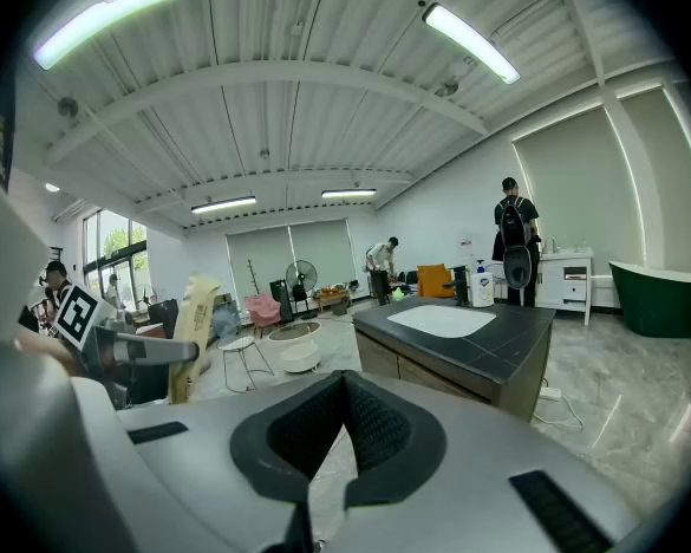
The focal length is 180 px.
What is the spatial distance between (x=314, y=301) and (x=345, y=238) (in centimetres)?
207.4

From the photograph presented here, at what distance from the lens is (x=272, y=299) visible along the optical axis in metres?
3.840

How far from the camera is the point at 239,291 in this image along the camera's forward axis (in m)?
4.389

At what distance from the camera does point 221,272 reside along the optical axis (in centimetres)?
420.8

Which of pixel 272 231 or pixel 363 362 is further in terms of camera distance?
pixel 272 231

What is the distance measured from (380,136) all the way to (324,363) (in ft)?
10.710

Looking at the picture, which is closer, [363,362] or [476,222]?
[363,362]

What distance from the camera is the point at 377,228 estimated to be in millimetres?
5451

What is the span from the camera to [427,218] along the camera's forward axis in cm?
369.2

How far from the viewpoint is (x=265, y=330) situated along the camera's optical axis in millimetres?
3694

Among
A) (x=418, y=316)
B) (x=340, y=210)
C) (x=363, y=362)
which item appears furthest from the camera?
(x=340, y=210)

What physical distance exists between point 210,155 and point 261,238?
2.803 meters

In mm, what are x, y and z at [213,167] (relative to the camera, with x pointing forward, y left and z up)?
(2104, 1996, 1683)

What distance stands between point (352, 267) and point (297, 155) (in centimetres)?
344.0

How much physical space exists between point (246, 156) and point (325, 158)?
1257mm

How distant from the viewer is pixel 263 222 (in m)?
4.515

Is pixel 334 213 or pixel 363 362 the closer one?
pixel 363 362

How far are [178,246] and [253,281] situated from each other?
2.381 meters

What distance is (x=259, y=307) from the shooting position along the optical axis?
3.576 metres

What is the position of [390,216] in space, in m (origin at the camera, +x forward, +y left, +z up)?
(4.838, -1.266, 1.690)

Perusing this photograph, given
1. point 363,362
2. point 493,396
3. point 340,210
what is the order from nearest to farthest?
point 493,396, point 363,362, point 340,210

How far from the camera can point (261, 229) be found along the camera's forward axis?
453.9 cm

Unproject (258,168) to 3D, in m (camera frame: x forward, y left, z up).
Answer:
(2.531, 1.434, 1.801)
